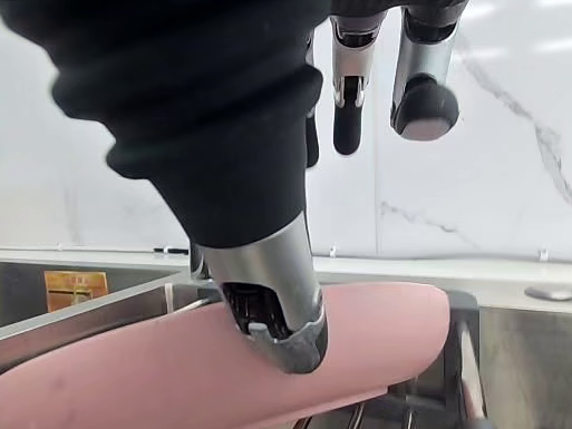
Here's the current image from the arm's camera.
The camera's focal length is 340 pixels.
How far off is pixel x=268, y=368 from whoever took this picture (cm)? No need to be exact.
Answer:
The camera is 10 cm from pixel x=268, y=368.
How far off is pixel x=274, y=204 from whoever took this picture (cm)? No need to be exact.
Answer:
The camera is 6 cm from pixel x=274, y=204.
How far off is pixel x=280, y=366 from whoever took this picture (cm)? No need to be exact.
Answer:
The camera is 9 cm from pixel x=280, y=366.
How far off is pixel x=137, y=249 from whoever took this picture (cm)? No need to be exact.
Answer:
The camera is 56 cm from pixel x=137, y=249.
